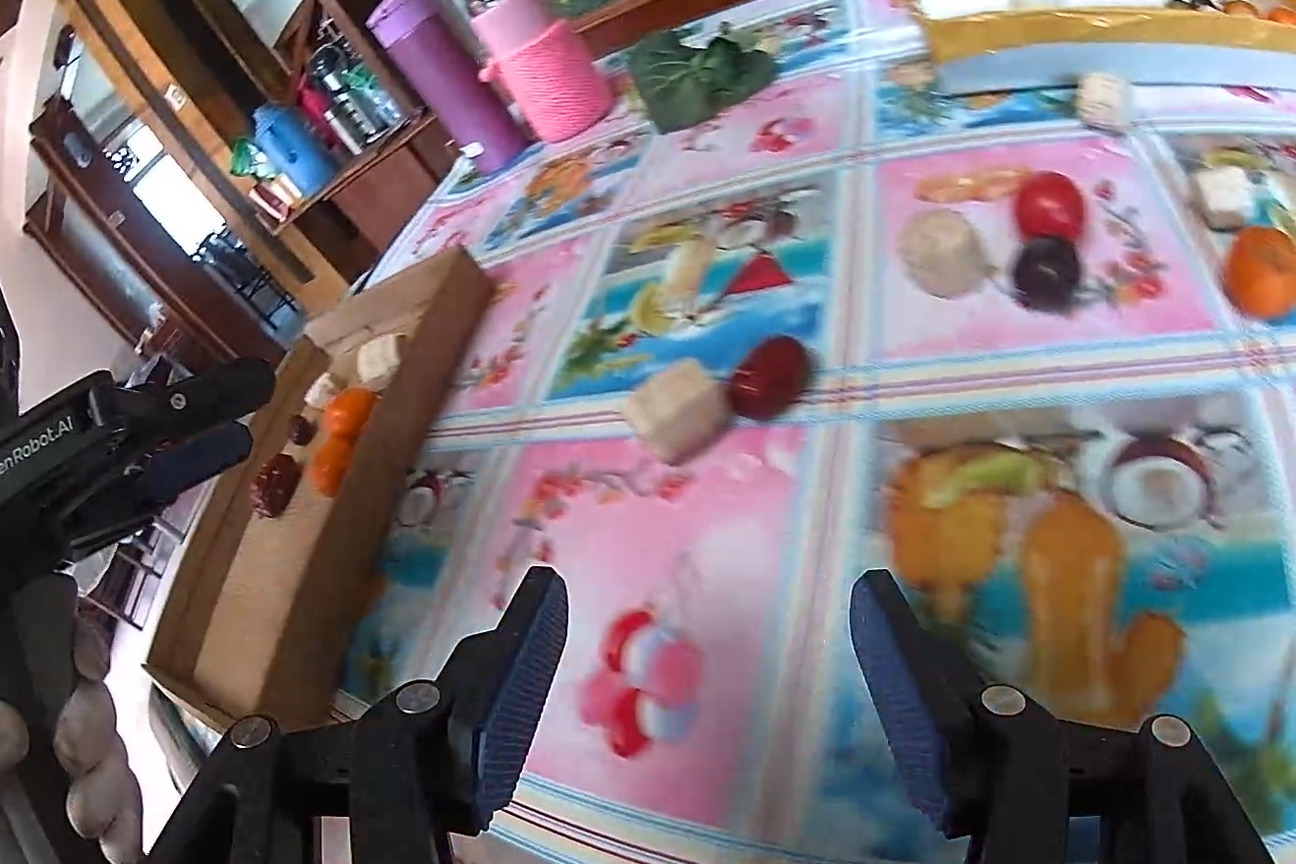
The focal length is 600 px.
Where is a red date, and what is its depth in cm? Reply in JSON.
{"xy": [769, 377], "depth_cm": 19.2}
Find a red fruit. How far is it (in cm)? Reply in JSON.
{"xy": [1048, 205], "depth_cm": 17.6}
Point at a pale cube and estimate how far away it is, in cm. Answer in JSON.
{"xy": [677, 408], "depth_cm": 19.0}
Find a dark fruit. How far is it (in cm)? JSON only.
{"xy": [1045, 268], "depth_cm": 16.7}
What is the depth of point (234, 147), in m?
1.402
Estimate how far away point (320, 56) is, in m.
1.349
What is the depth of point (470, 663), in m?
0.083
